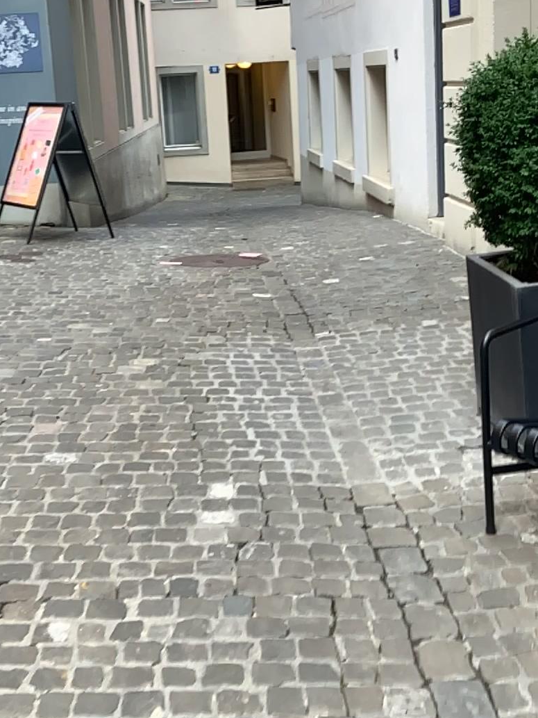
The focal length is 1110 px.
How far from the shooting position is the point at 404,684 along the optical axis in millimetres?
2614

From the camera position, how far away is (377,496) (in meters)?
3.62

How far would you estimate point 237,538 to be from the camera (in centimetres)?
333

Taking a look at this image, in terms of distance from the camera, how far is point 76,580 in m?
3.07

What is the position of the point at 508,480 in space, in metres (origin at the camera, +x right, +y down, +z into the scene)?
(0.78, 0.40, 3.67)

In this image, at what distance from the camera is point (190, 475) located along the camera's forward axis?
12.4 ft

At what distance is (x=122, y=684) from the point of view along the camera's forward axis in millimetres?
2609

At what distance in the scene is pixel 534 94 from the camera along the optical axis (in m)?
3.48

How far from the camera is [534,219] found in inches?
142

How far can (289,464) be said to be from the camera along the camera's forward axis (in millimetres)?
3863
